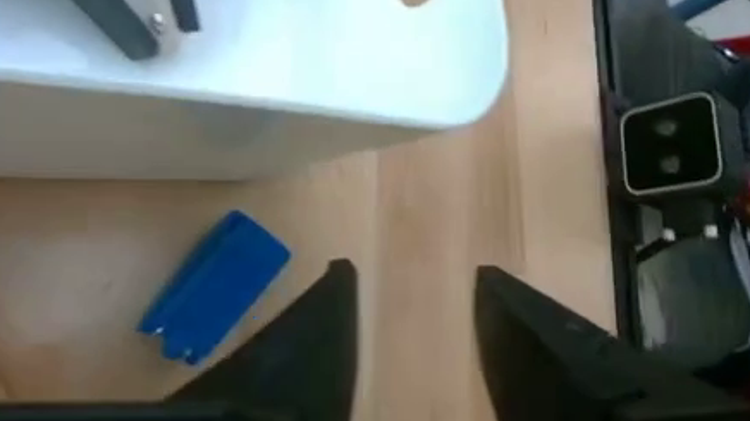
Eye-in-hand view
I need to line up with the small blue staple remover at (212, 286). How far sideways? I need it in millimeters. left 55 millimeters
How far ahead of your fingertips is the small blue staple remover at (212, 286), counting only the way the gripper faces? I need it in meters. approximately 0.044 meters
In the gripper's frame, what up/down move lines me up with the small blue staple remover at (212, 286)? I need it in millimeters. down 25 millimeters
